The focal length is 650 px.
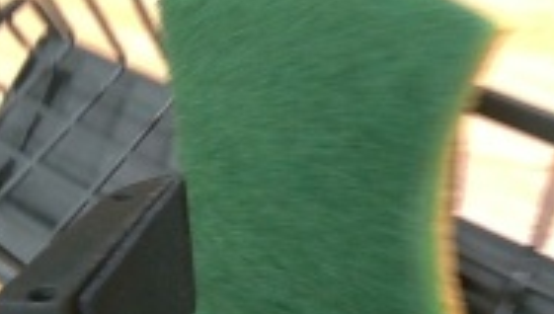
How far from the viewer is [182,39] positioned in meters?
0.151

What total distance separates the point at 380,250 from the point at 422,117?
29mm

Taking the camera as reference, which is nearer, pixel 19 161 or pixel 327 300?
pixel 327 300

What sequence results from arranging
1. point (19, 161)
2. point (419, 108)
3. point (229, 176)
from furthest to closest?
point (19, 161) → point (229, 176) → point (419, 108)

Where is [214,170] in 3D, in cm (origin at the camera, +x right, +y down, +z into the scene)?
(-1.3, 0.3, 15.0)

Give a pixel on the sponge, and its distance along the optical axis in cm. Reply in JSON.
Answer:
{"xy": [315, 185], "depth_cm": 13.7}

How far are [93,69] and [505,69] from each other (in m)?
0.171

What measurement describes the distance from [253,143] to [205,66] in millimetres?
20

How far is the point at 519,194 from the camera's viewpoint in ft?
0.785

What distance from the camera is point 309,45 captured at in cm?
13.5

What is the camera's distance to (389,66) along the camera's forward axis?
12.8cm

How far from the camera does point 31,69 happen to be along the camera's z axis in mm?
271

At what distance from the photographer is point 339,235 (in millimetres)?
136

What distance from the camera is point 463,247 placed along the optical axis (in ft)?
0.682

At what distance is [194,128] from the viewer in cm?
15.2

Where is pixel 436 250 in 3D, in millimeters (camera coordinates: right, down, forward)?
(33, 19, 129)

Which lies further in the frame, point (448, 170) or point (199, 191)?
point (199, 191)

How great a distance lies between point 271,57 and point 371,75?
2.3 centimetres
